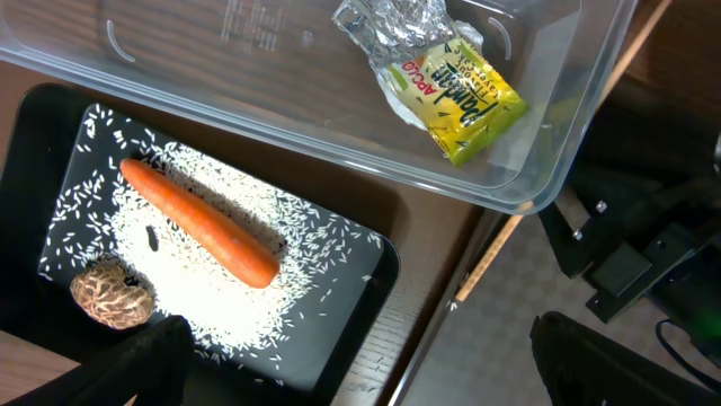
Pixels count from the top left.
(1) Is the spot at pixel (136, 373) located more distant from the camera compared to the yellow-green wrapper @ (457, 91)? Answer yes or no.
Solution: No.
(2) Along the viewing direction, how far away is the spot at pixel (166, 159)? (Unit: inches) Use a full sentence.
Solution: The estimated depth of the spot at pixel (166, 159) from the camera is 10.8 inches.
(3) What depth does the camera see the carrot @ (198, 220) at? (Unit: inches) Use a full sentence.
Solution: The z-distance from the camera to the carrot @ (198, 220) is 10.4 inches.
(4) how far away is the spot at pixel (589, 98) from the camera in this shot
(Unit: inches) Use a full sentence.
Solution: The range from the camera to the spot at pixel (589, 98) is 6.7 inches.
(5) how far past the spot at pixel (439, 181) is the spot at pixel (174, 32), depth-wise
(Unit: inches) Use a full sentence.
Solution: The camera's distance to the spot at pixel (174, 32) is greater than its distance to the spot at pixel (439, 181) by 2.9 inches.
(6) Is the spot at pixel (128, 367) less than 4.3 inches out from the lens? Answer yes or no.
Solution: Yes.
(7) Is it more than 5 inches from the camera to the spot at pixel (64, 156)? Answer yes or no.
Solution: Yes.
